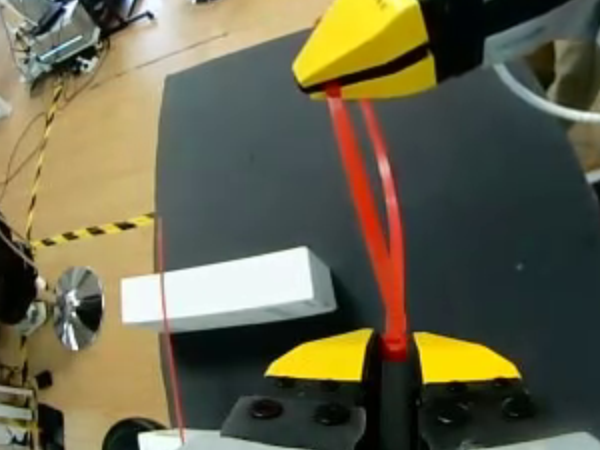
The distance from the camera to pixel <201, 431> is 0.6 metres.
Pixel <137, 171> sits 1.9 metres from the camera.
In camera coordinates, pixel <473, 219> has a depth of 0.6 metres.
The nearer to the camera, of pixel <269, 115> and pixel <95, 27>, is pixel <269, 115>.
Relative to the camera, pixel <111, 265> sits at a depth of 1.7 metres.
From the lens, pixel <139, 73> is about 2.1 metres away.
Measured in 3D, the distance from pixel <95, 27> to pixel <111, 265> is 1.5 metres.
